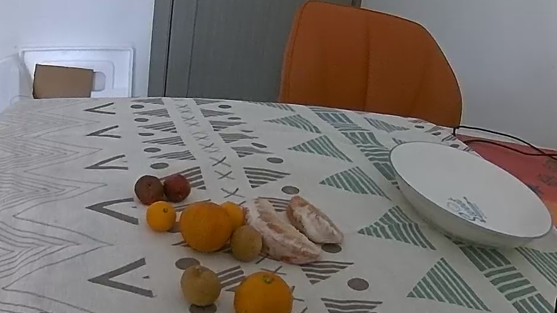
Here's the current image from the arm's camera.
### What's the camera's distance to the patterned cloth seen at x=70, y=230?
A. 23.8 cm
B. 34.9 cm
B

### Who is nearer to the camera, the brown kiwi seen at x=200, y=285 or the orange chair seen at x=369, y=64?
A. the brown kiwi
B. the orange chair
A

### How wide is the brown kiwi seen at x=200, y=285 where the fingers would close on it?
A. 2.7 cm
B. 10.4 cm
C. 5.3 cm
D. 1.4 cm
A

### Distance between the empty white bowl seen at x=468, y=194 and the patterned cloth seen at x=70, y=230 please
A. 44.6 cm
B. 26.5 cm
A

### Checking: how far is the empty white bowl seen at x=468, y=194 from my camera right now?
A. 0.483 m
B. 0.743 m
A

